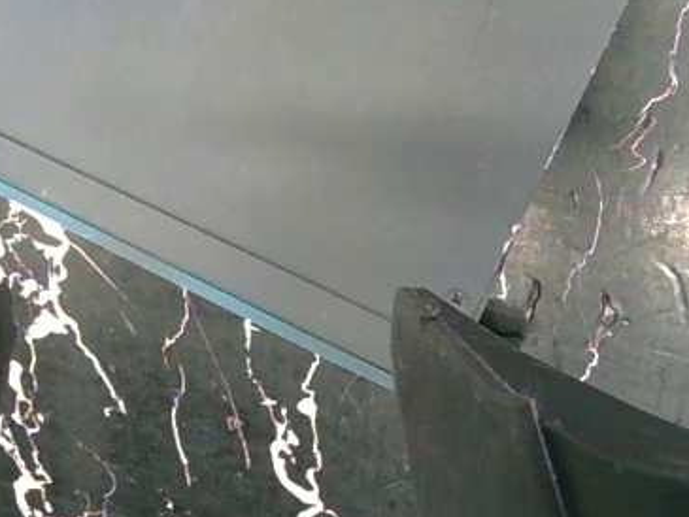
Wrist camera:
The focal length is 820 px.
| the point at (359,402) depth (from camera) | 0.30 meters |
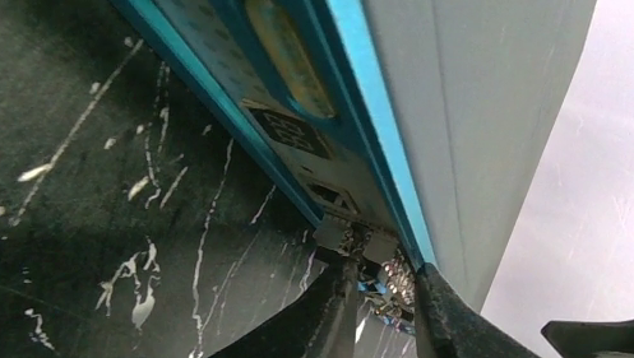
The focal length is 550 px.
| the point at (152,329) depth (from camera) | 0.12 meters |
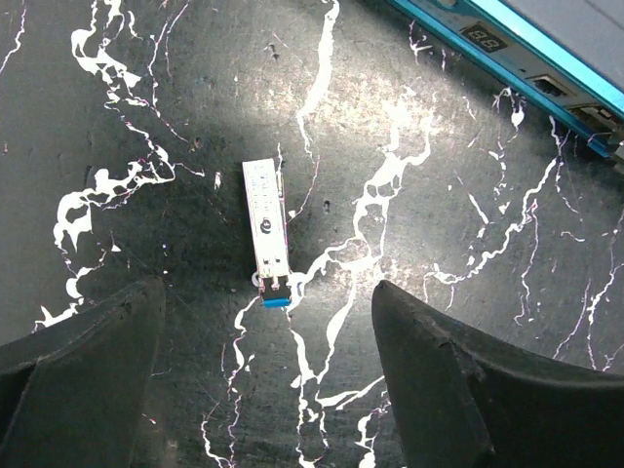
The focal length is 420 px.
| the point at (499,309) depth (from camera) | 0.22 meters |
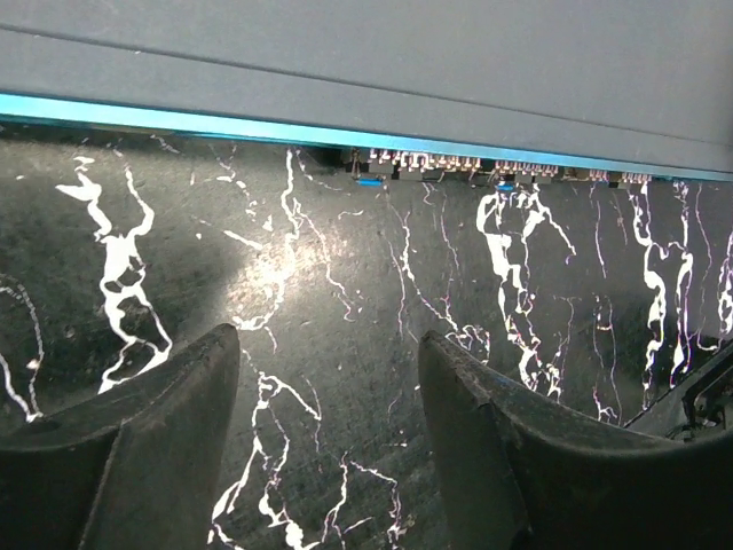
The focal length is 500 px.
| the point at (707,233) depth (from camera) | 0.41 meters |
